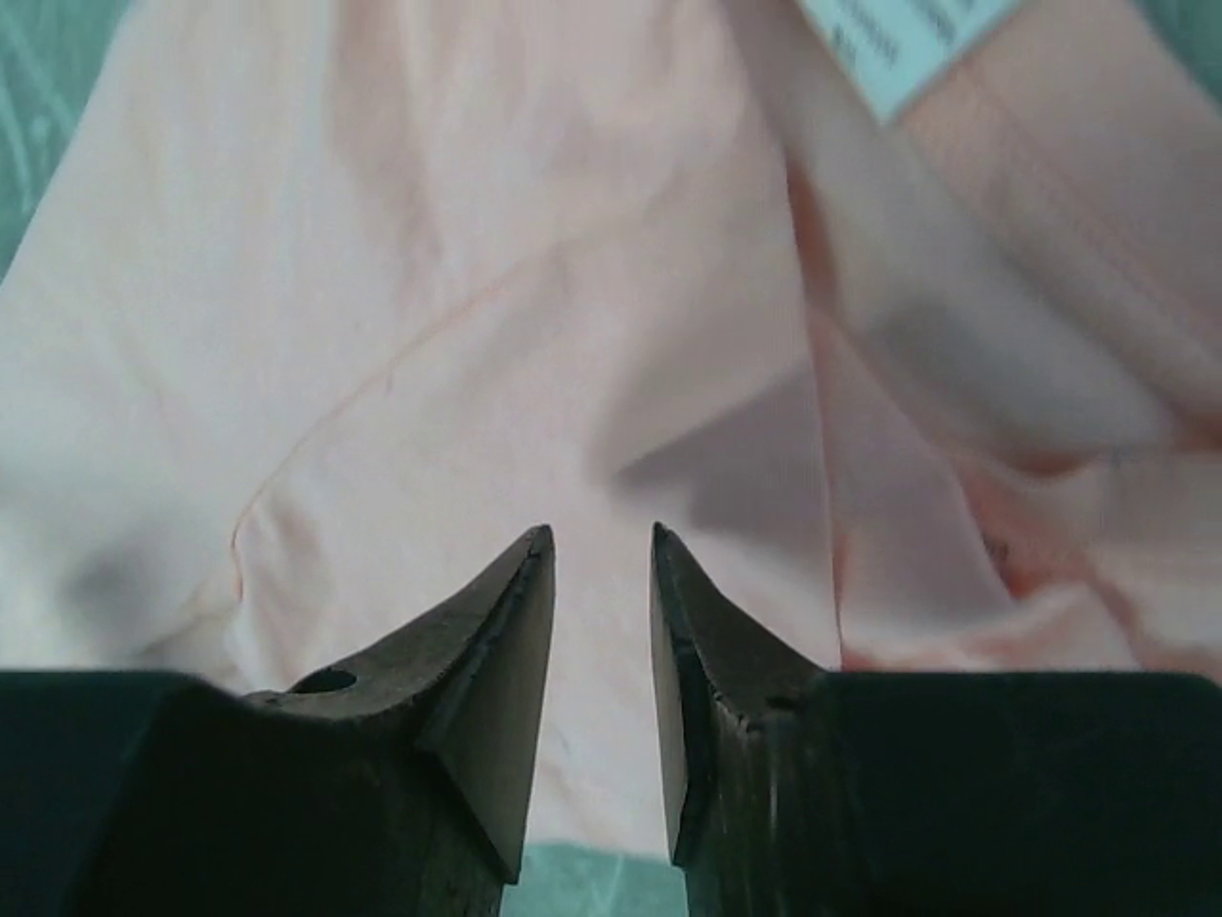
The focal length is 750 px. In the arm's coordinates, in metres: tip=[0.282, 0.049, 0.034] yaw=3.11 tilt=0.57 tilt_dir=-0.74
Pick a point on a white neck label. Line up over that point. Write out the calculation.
White neck label: at (898, 37)
Where the gripper would land: (649, 492)
Gap right in the picture ≈ 0.039 m
Gap up in the picture ≈ 0.088 m
Picture right, in the arm's axes = (cos(yaw), sin(yaw)) = (cos(3.11), sin(3.11)) = (-1.000, 0.032)
Picture up, in the arm's axes = (-sin(yaw), cos(yaw)) = (-0.032, -1.000)
Move = gap right × picture right + gap up × picture up = 0.039 × (-1.000, 0.032) + 0.088 × (-0.032, -1.000) = (-0.042, -0.087) m
Goal = tip + move = (0.282, 0.049) + (-0.042, -0.087) = (0.240, -0.038) m
Length of the move = √((-0.042)² + (-0.087)²) = 0.097 m
Lined up before moving (within 0.02 m)? 0.097 ≥ 0.02, so no
